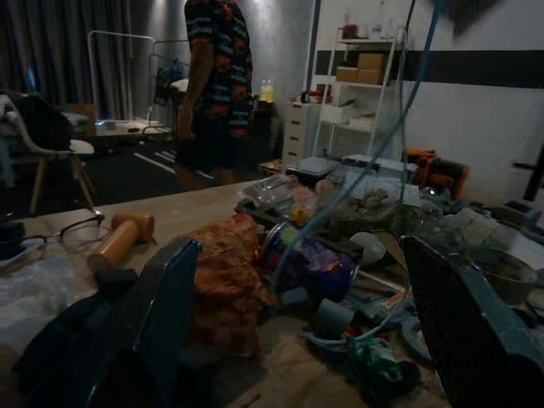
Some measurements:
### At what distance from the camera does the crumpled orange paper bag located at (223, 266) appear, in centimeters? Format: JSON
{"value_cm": 32.2}

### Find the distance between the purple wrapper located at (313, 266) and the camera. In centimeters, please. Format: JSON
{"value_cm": 35.8}

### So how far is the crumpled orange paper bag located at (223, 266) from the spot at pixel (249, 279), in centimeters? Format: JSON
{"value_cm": 2.7}

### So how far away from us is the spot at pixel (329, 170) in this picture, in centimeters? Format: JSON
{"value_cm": 79.4}

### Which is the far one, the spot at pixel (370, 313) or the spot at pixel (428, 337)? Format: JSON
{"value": "spot at pixel (370, 313)"}

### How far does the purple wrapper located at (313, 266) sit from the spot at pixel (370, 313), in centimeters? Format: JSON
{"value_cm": 7.2}

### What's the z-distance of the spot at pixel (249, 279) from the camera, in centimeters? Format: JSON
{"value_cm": 31.8}

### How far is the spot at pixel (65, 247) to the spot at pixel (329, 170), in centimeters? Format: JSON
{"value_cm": 54.5}

